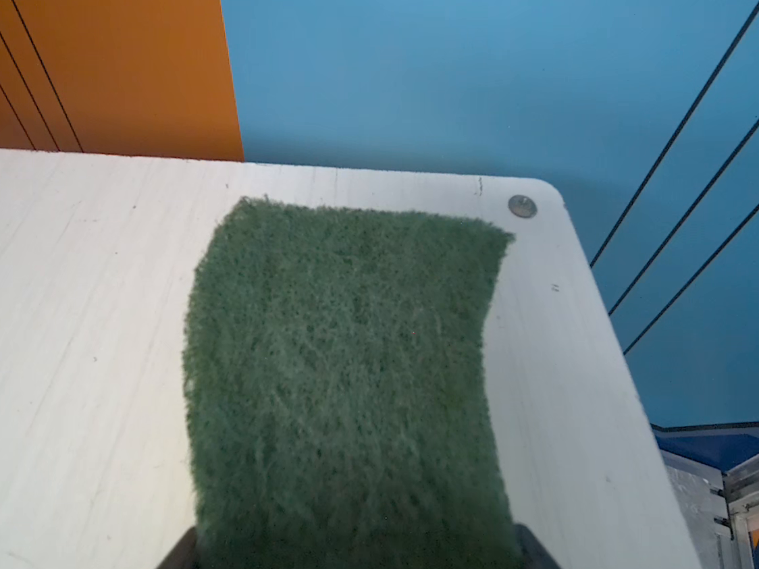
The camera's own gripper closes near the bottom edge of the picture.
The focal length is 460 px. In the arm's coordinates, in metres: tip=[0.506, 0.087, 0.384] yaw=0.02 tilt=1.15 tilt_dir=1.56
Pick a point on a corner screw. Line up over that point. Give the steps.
Corner screw: pixel (523, 206)
Where the gripper would land: (359, 549)
Error right in the image ≈ 0.074 m
Error up in the image ≈ 0.130 m
Image right, in the arm's axes = (cos(yaw), sin(yaw)) = (cos(0.02), sin(0.02)) = (1.000, 0.020)
Image up, in the arm's axes = (-sin(yaw), cos(yaw)) = (-0.020, 1.000)
Move = error right × image right + error up × image up = 0.074 × (1.000, 0.020) + 0.130 × (-0.020, 1.000) = (0.071, 0.131) m
New position = tip + move = (0.506, 0.087) + (0.071, 0.131) = (0.577, 0.218) m
Distance to move = √(0.071² + 0.131²) = 0.149 m
Already lined up (within 0.02 m)? 0.149 ≥ 0.02, so no
